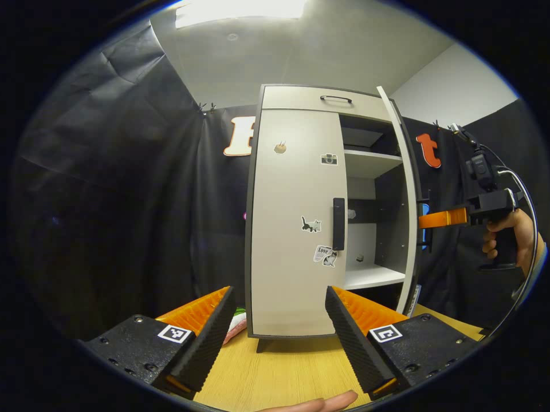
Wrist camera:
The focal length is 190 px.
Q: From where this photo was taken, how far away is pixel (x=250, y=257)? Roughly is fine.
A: The distance from the camera to pixel (x=250, y=257) comes out to 47 cm.
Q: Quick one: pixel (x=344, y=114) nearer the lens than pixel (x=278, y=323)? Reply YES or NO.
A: NO
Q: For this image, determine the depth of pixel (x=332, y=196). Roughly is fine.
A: Pixel (x=332, y=196) has a depth from the camera of 48 cm.
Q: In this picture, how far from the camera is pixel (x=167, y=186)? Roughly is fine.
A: Pixel (x=167, y=186) sits 75 cm from the camera.
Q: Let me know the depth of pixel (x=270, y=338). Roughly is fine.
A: The camera sees pixel (x=270, y=338) at a depth of 43 cm.
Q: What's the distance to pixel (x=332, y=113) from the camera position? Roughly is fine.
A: Measured from the camera, pixel (x=332, y=113) is 53 cm away.
